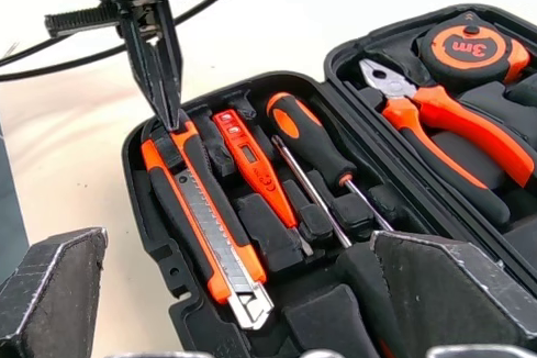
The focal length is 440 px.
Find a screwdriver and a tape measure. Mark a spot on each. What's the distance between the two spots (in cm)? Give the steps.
Screwdriver: at (252, 160), depth ≈ 26.8 cm
Tape measure: at (466, 55), depth ≈ 28.5 cm
Offset across the image ≈ 15.9 cm
Depth offset = 28.5 - 26.8 = 1.7 cm
Total distance = √(offset across the image² + depth offset²) = √(15.9² + 1.7²) = 16.0 cm
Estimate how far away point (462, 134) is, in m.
0.26
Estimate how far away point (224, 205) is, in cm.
24.8
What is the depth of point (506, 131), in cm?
24.2
